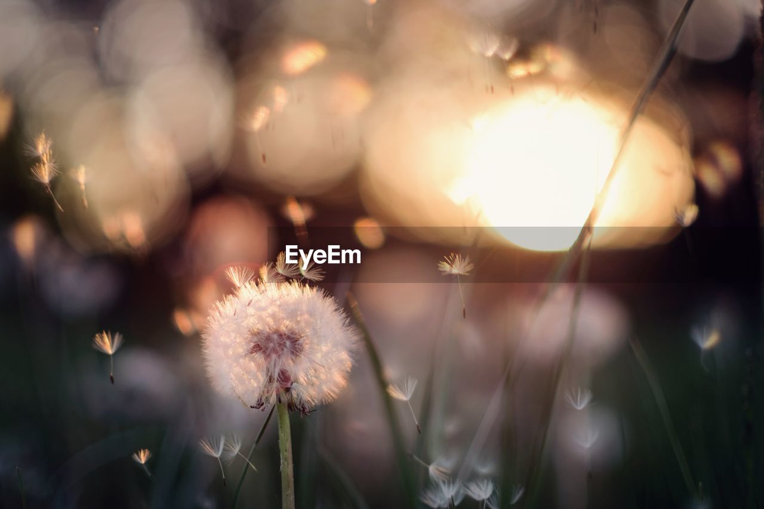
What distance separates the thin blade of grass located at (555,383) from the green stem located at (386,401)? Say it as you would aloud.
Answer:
Five centimetres.
